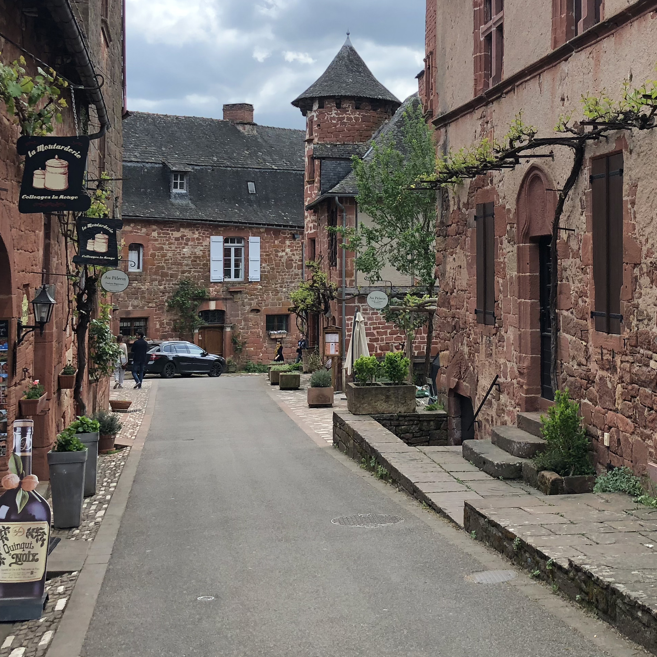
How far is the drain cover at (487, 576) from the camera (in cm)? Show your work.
Endpoints: (466, 579), (516, 574)
Actual size ≈ 36.4 cm
Size in the image = √((516 - 466)² + (579 - 574)²) = 50 px
Focal length ≈ 1030 px
Depth = focal length · actual size / size in the image = 1030 · 36.4 / 50 = 749.8 cm
